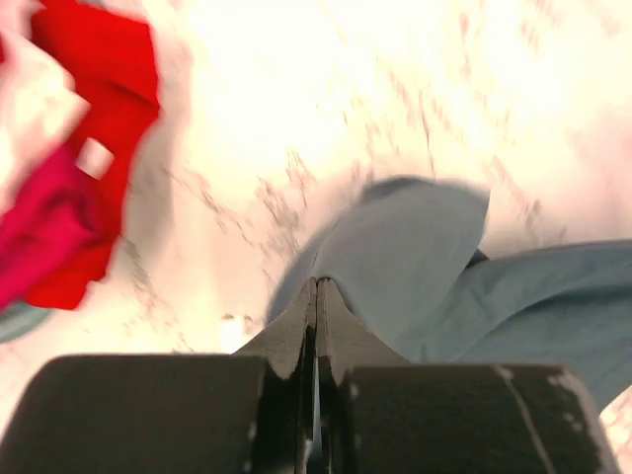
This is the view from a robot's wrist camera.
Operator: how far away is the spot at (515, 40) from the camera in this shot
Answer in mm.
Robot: 454
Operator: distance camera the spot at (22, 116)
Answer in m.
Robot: 0.260
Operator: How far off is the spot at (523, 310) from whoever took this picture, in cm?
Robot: 37.4
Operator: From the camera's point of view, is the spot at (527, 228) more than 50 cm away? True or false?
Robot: False.
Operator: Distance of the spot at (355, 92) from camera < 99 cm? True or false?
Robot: True.
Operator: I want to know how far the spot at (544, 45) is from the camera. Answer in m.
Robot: 0.455
